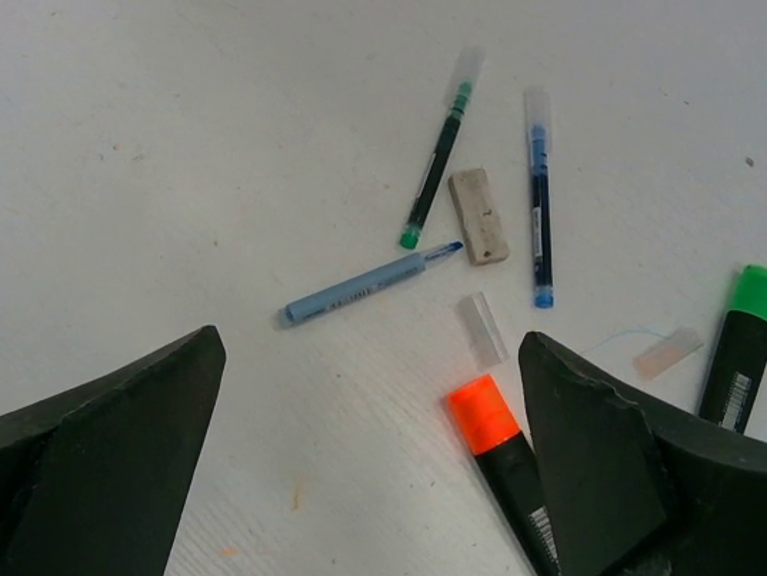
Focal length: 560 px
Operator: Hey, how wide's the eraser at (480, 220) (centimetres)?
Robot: 2.1 cm
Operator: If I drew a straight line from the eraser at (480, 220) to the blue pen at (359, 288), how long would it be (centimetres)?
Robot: 7.7 cm
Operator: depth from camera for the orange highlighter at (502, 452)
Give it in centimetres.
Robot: 26.8 cm
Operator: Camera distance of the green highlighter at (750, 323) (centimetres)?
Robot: 30.7 cm
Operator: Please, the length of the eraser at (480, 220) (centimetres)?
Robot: 5.5 cm
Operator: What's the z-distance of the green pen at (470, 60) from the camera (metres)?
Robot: 0.354 m
